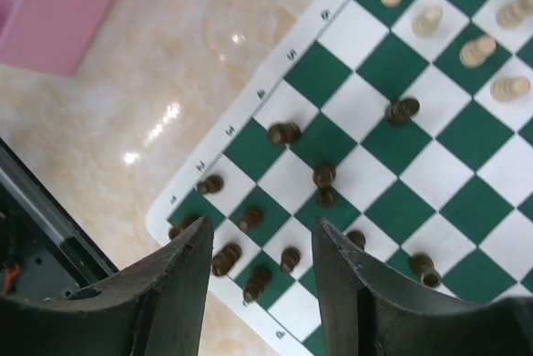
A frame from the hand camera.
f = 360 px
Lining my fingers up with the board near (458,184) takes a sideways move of fourteen centimetres right.
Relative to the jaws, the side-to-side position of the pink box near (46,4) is fifteen centimetres left.
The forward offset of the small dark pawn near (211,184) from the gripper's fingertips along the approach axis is nine centimetres.
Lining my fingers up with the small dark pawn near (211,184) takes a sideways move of four centimetres left.
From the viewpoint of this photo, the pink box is twenty-four centimetres away.
